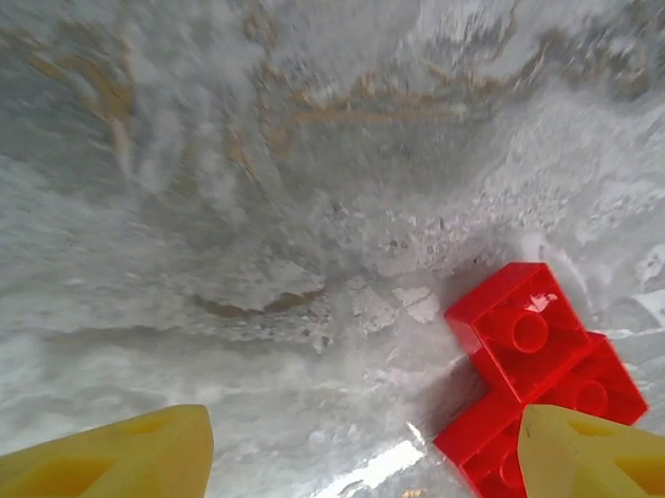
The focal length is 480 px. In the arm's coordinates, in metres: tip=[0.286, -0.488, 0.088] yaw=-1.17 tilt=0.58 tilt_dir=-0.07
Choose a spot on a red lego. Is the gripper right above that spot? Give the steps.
Red lego: pixel (534, 373)
Where the gripper would land: (311, 374)
Error right in the image ≈ 0.066 m
Error up in the image ≈ 0.000 m
Image right, in the arm's axes = (cos(yaw), sin(yaw)) = (cos(-1.17), sin(-1.17)) = (0.390, -0.921)
Image up, in the arm's axes = (-sin(yaw), cos(yaw)) = (0.921, 0.390)
Move = error right × image right + error up × image up = 0.066 × (0.390, -0.921) + 0.000 × (0.921, 0.390) = (0.026, -0.061) m
New position = tip + move = (0.286, -0.488) + (0.026, -0.061) = (0.312, -0.549) m
Distance to move = √(0.026² + (-0.061)²) = 0.066 m
Lined up (within 0.02 m)? 0.066 ≥ 0.02, so no
